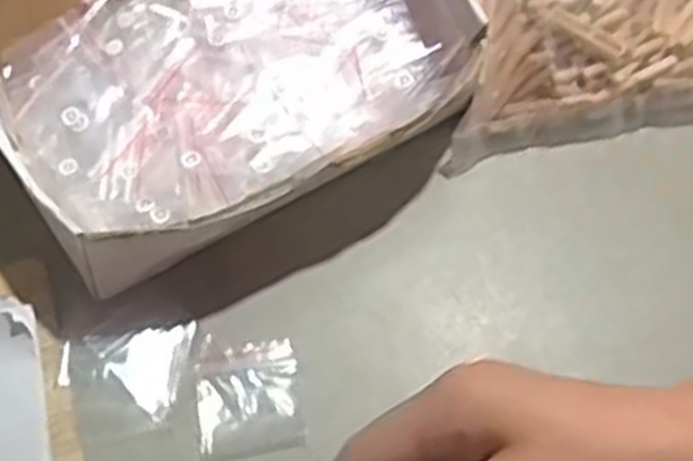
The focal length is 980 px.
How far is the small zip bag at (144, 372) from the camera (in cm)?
48.4
